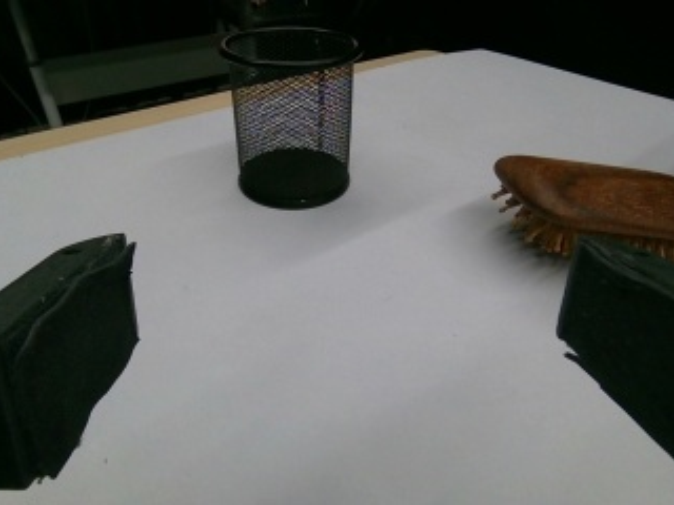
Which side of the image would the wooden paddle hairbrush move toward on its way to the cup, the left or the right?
left
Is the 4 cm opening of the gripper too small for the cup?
Yes
